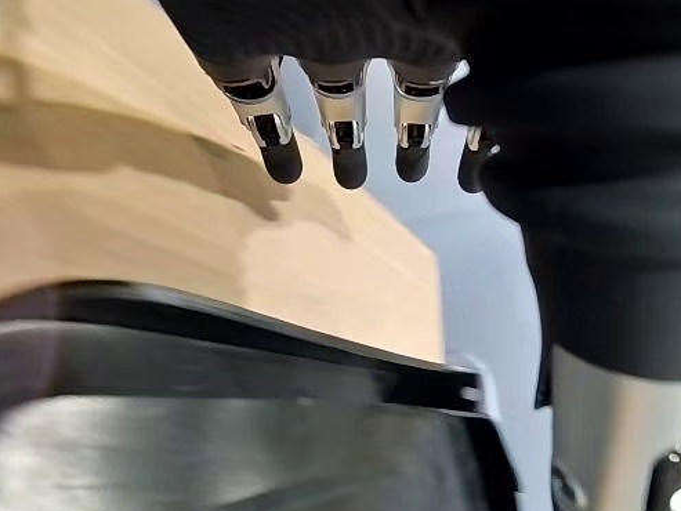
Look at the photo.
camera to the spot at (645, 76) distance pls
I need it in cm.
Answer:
4.9 cm.
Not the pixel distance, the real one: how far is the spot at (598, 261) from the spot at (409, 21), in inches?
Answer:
1.9 in.
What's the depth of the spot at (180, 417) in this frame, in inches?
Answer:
4.9 in.
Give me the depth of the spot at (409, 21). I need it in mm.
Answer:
72 mm.
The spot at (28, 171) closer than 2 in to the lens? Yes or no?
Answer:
No.
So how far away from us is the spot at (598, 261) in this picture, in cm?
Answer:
6.7 cm.
